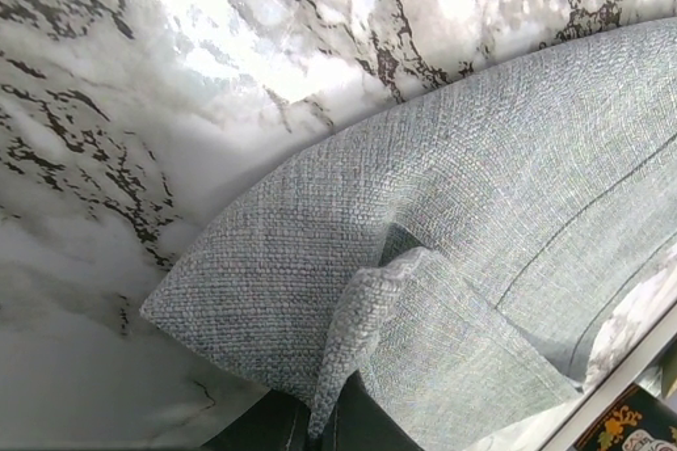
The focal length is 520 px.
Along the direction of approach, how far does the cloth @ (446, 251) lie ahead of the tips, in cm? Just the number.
2.8

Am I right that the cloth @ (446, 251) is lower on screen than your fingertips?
no

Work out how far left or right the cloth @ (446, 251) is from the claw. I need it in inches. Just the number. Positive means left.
-1.4

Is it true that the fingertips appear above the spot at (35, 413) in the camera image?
yes

